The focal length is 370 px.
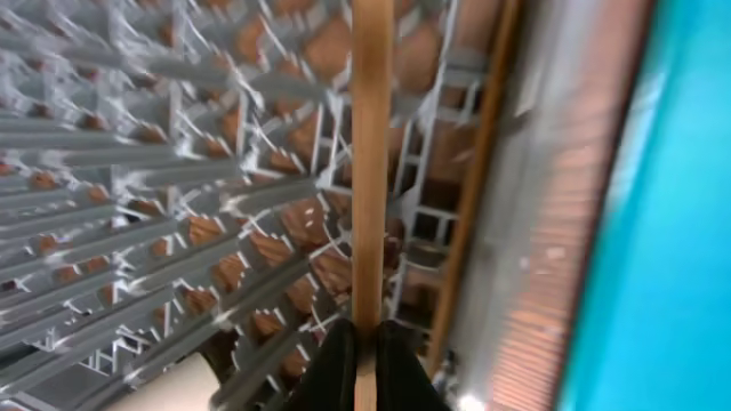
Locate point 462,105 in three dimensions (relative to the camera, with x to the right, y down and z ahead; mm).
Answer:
(52, -55, 202)

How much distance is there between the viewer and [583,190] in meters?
0.198

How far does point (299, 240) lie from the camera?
9.84 inches

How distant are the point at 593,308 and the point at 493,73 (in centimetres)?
14.0

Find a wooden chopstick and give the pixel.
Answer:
(368, 148)

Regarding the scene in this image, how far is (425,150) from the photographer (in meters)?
0.213

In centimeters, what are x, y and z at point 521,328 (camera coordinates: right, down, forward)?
(9.3, 7.3, 22.1)

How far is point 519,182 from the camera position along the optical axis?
8.05 inches

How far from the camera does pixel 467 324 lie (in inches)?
8.81

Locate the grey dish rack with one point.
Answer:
(171,171)

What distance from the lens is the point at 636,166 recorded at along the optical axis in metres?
0.185

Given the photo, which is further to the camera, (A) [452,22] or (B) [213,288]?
(B) [213,288]

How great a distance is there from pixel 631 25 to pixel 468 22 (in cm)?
7.7

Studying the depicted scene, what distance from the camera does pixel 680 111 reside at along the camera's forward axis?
0.576 ft

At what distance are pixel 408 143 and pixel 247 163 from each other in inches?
4.12

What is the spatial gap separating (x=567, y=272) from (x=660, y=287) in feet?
0.145

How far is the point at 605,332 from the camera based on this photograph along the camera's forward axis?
0.203 metres

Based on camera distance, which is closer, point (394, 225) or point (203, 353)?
point (394, 225)

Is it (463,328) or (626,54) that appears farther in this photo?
(463,328)
